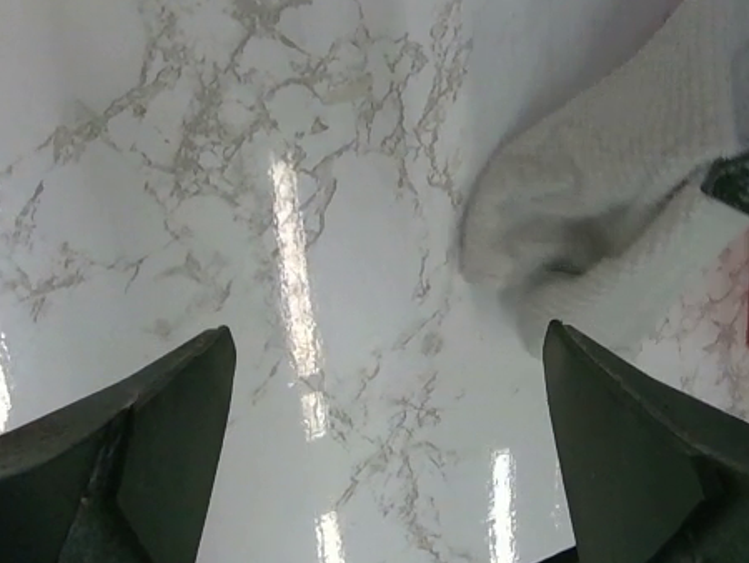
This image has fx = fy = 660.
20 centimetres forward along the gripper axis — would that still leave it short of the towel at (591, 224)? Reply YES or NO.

NO.

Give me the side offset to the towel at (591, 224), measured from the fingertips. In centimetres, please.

It comes to 9.7 centimetres right.

